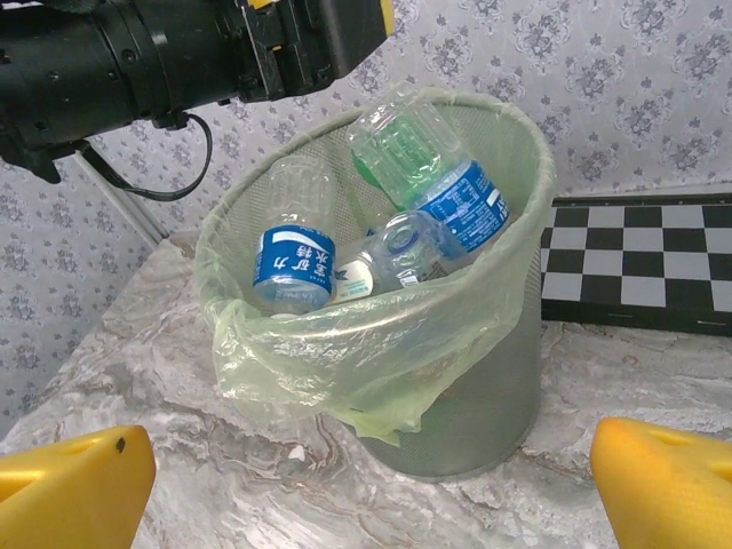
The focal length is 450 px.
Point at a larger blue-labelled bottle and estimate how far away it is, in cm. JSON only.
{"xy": [295, 254], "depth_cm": 33.6}
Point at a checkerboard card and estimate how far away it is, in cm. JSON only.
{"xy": [649, 265], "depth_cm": 48.5}
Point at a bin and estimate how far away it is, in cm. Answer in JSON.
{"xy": [440, 420], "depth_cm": 33.1}
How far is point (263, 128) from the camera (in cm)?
74.6
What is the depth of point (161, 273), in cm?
88.1
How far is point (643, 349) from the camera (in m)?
0.465
